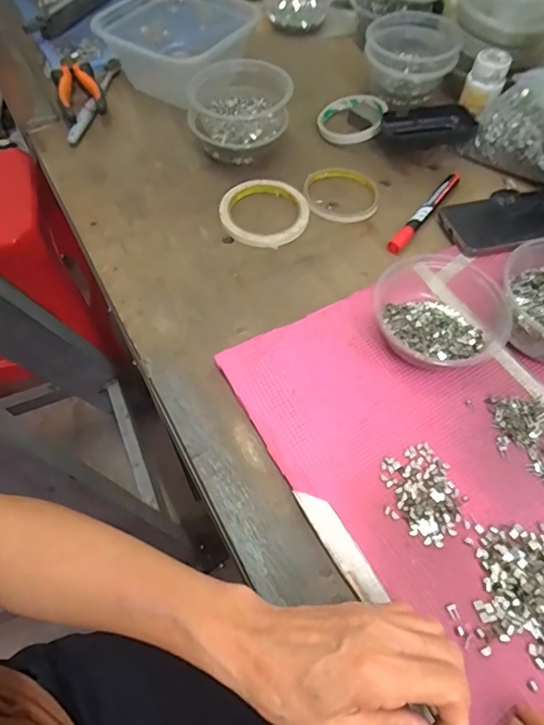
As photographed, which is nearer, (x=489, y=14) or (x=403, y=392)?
(x=403, y=392)

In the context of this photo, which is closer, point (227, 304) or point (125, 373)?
point (227, 304)

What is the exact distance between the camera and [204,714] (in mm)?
455

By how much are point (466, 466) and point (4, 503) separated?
34.4 cm

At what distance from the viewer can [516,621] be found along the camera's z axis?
1.091 feet

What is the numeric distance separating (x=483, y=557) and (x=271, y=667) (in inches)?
7.00

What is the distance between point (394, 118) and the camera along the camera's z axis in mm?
594

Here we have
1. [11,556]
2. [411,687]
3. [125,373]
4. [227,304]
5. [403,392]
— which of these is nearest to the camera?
[411,687]

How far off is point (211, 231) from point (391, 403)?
0.887 ft

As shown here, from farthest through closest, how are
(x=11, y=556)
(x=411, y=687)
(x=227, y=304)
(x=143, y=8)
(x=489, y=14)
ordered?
1. (x=143, y=8)
2. (x=489, y=14)
3. (x=227, y=304)
4. (x=11, y=556)
5. (x=411, y=687)

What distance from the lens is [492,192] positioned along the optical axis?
0.583m

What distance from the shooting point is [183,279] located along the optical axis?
19.64 inches

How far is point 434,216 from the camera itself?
550 mm

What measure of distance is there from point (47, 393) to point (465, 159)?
2.924 ft

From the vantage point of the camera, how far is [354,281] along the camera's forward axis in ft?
1.661

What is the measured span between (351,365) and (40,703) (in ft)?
1.221

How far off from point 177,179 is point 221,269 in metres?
0.164

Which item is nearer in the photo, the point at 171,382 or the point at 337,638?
the point at 337,638

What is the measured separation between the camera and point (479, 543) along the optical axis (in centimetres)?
36.1

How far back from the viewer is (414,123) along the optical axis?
600 mm

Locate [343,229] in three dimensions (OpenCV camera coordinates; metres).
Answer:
(0.078, -0.146, 0.545)

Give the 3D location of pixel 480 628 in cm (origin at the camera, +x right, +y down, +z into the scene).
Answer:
(14.0, 17.9, 33.3)

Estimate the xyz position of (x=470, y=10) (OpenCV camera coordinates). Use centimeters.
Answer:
(24.2, -42.9, 60.5)
